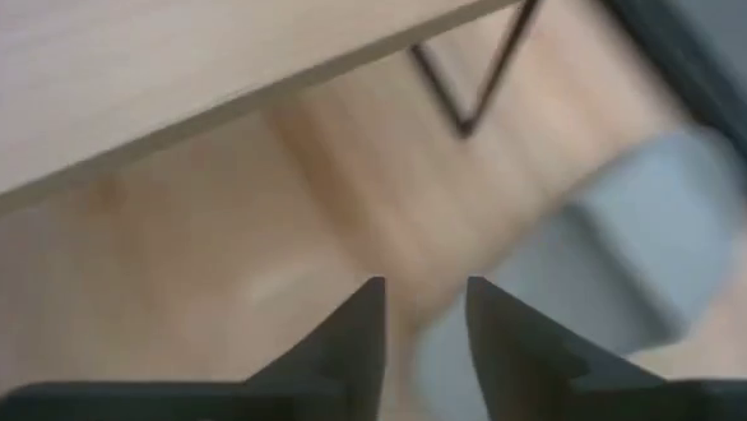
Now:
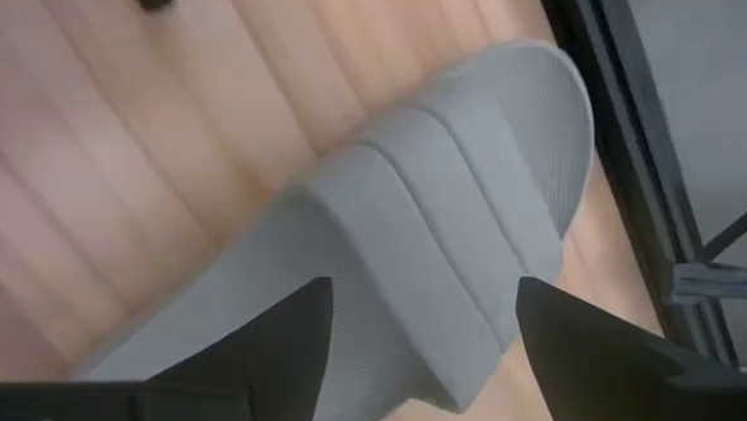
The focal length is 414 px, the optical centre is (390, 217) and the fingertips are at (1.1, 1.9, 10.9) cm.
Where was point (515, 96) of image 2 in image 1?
[676, 162]
